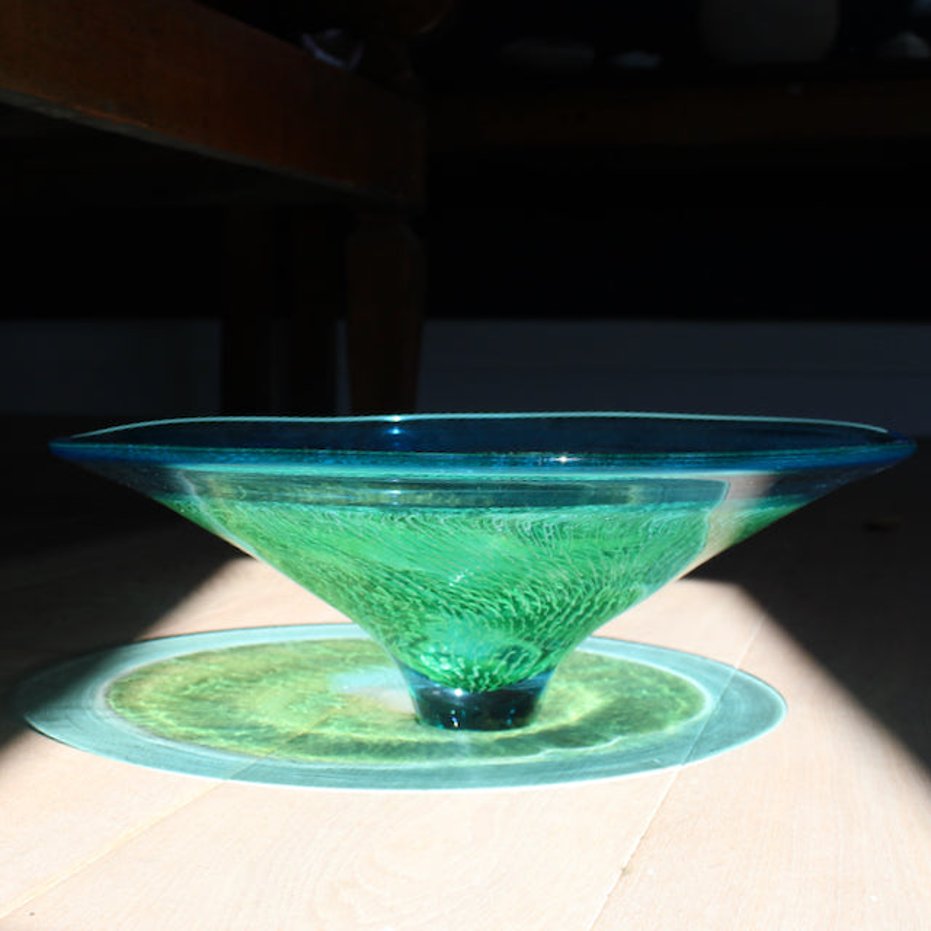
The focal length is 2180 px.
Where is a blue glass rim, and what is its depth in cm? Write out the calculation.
Pixel: (492, 441)
Opposite edges: (56, 441), (911, 441)
Span in the image = 911 − 56 = 855 px
True span ≈ 31.6 cm
Distance from the camera = focal length × true span ÷ span in the image = 2180 × 31.6 ÷ 855 = 80.6 cm
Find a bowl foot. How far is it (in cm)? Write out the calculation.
Pixel: (474, 703)
Opposite edges: (413, 701), (536, 704)
Span in the image = √((536 − 413)² + (704 − 701)²) = 123 px
True span ≈ 4.0 cm
Distance from the camera = focal length × true span ÷ span in the image = 2180 × 4.0 ÷ 123 = 70.9 cm
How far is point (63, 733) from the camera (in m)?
0.71
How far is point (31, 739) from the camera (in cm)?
70.3
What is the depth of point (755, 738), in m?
0.72
